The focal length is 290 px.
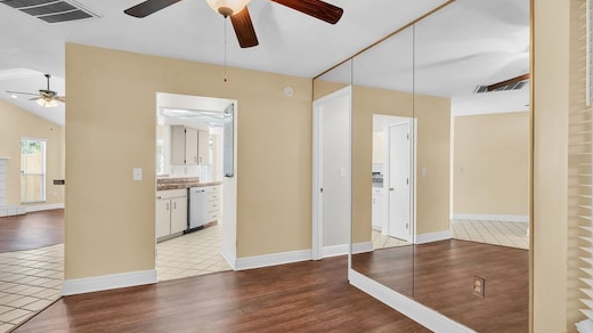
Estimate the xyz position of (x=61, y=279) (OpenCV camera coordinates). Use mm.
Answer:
(-2766, 1336, 3555)

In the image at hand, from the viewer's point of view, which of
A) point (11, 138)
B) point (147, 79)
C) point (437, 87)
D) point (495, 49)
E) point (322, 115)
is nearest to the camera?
point (495, 49)

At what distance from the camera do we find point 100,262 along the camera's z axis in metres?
3.23

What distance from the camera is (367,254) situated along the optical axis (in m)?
3.21

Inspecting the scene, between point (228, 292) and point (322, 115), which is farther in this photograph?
point (322, 115)

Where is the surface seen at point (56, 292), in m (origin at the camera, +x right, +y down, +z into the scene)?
(-2.53, 1.33, 3.19)

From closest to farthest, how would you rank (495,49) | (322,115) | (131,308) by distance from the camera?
(495,49), (131,308), (322,115)

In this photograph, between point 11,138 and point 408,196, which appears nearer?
point 408,196

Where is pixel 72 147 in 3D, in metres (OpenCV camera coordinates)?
(-2.35, -0.20, 3.17)

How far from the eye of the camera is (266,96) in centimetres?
399

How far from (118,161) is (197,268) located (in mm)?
1639

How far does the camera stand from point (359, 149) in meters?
3.35

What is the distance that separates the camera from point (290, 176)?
4.13m

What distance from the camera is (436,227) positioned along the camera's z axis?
2.36 m

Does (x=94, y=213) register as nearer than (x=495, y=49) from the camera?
No

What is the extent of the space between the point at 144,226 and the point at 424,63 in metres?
3.37

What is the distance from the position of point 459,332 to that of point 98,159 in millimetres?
3744

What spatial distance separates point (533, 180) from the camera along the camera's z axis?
1.68m

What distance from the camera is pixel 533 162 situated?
1.69 metres

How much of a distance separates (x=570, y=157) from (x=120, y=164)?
150 inches

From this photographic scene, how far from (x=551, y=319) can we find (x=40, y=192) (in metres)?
11.7

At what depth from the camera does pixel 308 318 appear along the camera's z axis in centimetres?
256

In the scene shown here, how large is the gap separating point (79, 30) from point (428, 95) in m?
3.26
